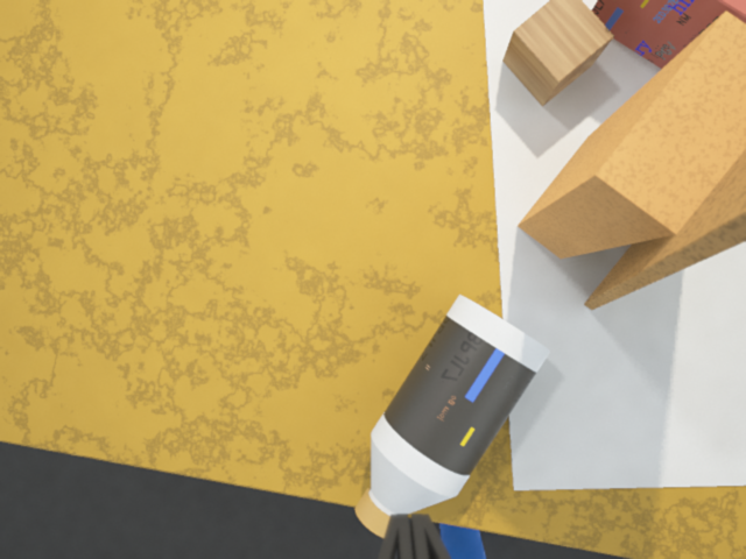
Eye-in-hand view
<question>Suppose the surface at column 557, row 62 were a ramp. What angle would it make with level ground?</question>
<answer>roughly 0 deg</answer>
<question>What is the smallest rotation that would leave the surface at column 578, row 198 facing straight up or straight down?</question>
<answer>roughly 90 deg</answer>
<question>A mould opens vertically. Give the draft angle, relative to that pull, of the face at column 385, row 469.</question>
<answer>roughly 44 deg</answer>
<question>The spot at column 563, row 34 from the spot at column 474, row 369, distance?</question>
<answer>roughly 8 in</answer>
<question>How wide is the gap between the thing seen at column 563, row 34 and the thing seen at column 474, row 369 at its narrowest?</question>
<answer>roughly 5 in</answer>
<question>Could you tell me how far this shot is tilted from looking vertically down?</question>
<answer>roughly 5 deg</answer>
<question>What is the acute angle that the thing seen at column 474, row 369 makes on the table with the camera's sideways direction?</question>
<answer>roughly 58 deg</answer>
